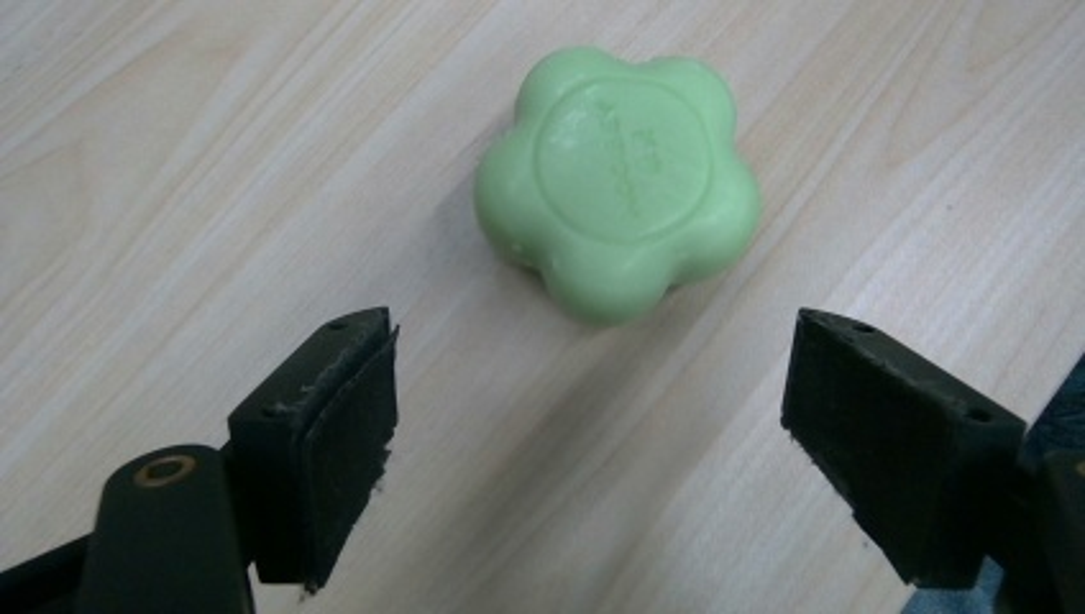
A gripper closing on the green flower-shaped soap bar at pixel x=615, y=188 needs an opening of about sixty-three millimetres.
The range from the camera to the green flower-shaped soap bar at pixel x=615, y=188 is one hundred eighteen millimetres.
